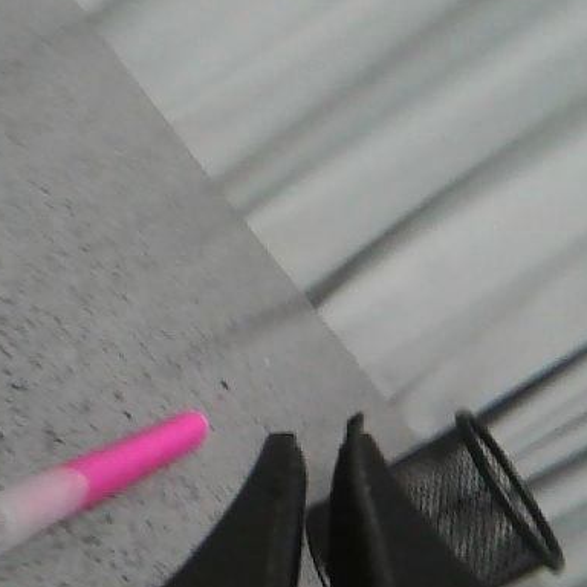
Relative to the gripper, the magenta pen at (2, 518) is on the left.
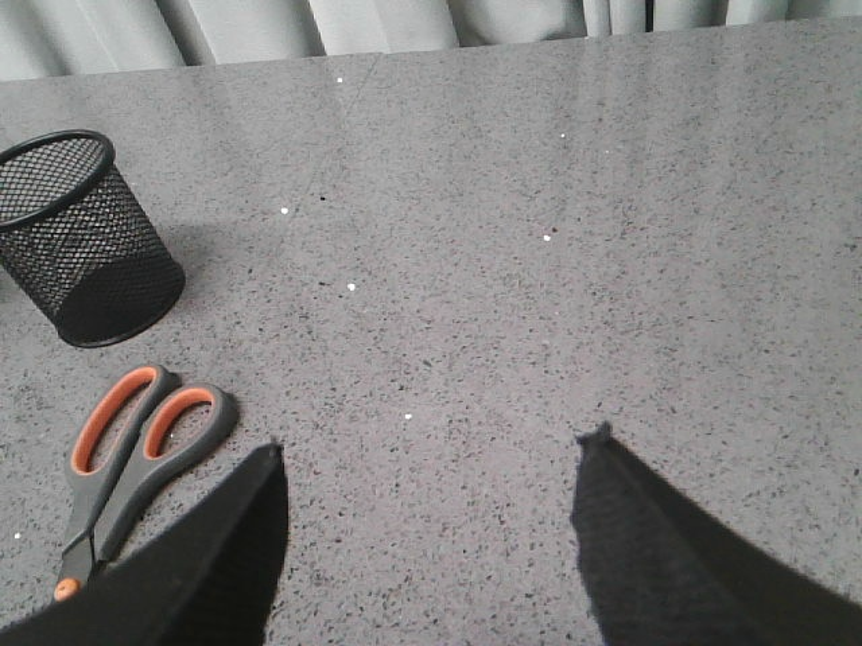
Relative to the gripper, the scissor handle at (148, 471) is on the left.
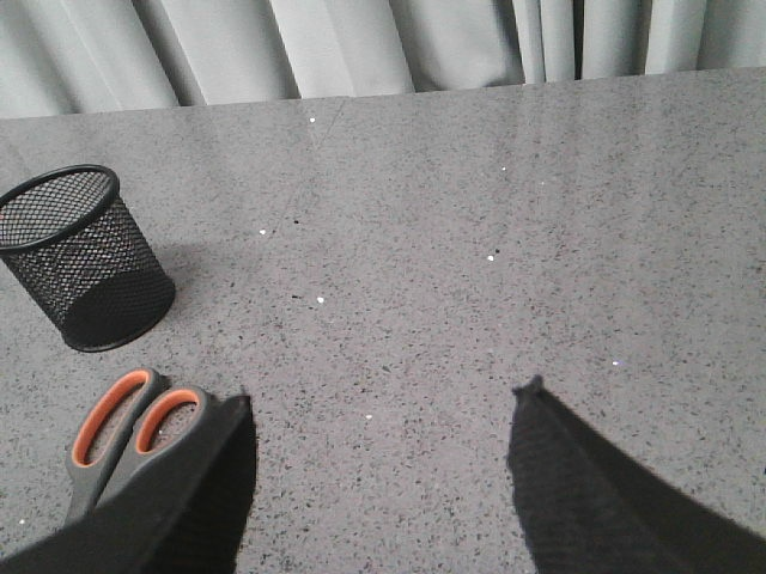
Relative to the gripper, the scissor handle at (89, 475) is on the left.
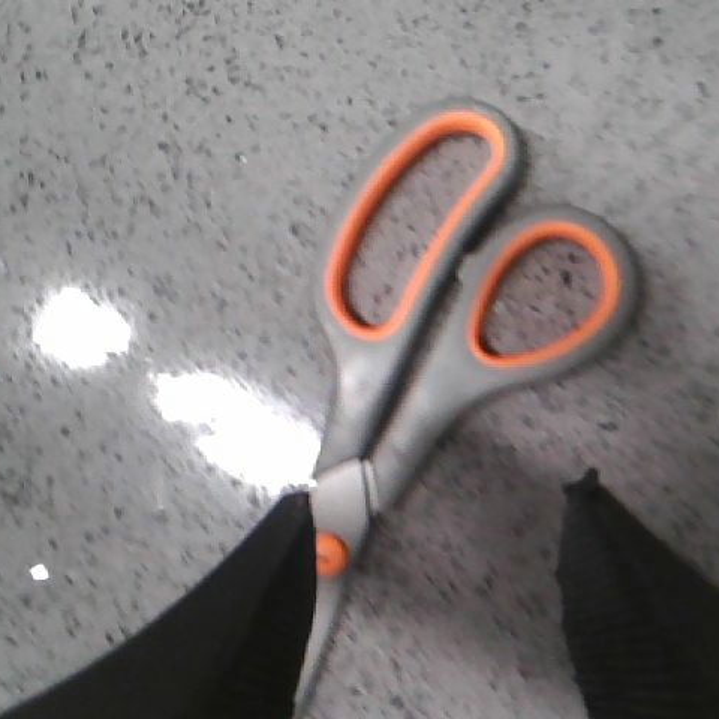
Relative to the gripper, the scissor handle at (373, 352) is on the left.
